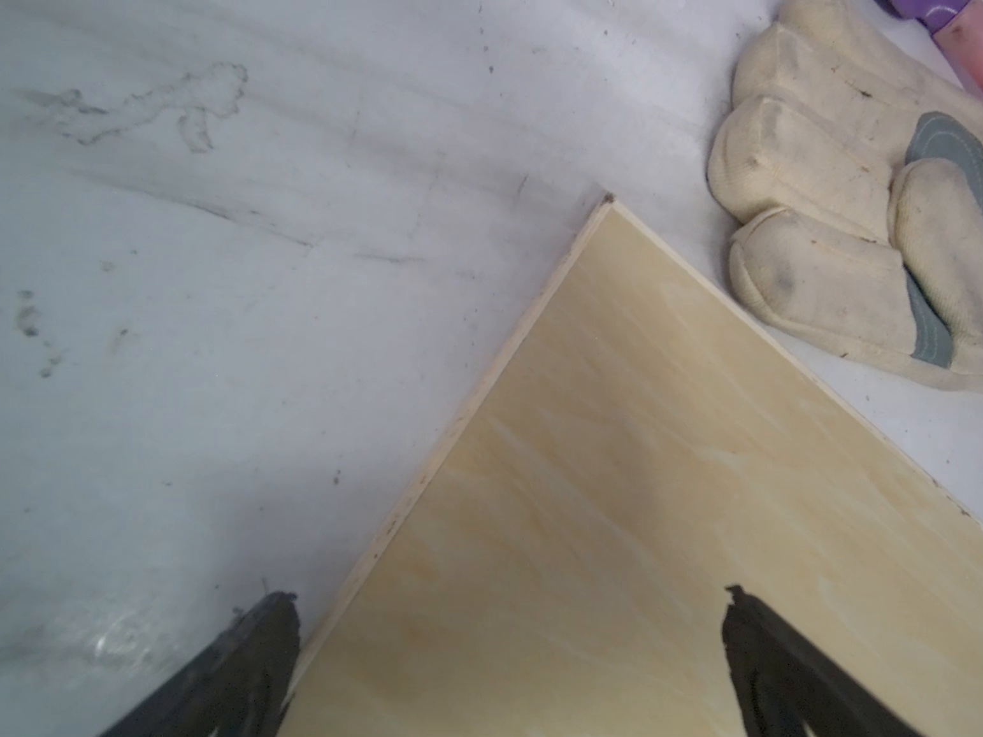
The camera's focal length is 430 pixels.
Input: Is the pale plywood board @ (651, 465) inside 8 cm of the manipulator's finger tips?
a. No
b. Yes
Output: b. Yes
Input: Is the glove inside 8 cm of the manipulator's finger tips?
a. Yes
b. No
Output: b. No
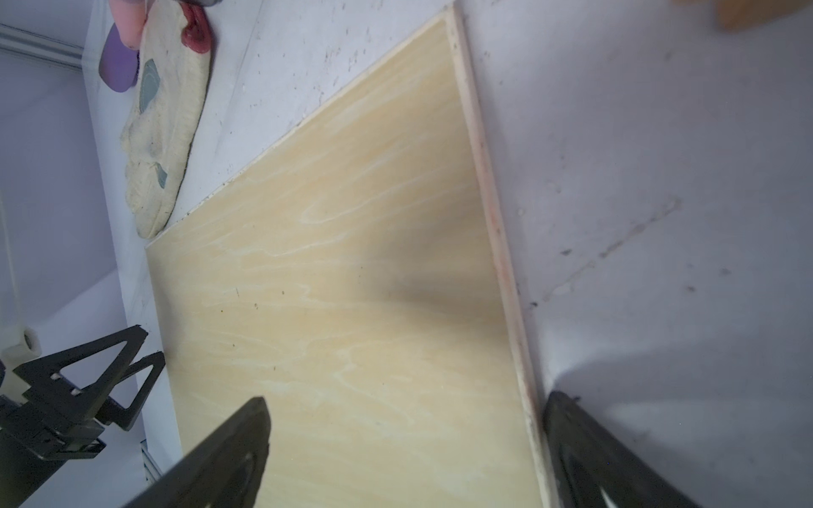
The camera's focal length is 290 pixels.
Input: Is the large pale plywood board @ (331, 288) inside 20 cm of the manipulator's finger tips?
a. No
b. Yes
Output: b. Yes
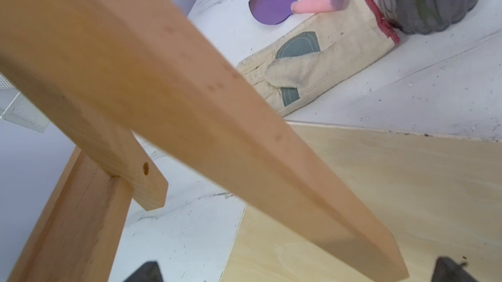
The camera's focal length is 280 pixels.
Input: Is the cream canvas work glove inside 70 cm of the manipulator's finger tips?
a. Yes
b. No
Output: a. Yes
